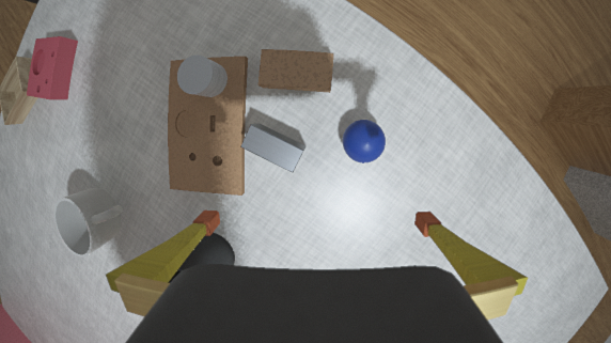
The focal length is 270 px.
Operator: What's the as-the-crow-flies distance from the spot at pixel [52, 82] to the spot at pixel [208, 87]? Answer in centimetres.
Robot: about 25.2 centimeters
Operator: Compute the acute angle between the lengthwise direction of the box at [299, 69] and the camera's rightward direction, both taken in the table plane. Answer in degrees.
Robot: about 5 deg
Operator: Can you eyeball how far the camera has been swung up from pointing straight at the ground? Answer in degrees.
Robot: about 11 deg
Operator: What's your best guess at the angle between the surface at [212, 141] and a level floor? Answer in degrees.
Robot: about 0 deg
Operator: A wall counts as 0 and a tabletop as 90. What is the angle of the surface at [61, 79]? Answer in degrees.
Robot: about 0 deg
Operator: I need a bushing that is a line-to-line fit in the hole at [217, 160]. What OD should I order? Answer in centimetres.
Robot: about 1.1 centimeters
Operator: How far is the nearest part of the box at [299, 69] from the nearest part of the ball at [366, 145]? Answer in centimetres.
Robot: about 3.5 centimeters
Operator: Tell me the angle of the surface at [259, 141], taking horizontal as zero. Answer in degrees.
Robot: about 0 deg
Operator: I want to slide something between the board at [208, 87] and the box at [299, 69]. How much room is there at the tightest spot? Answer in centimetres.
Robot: about 1.7 centimeters
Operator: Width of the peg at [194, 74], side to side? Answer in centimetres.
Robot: about 3.5 centimeters
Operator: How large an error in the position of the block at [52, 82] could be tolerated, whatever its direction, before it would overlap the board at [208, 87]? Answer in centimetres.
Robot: about 18.4 centimeters
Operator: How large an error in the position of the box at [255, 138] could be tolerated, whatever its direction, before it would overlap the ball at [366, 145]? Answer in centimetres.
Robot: about 3.4 centimeters
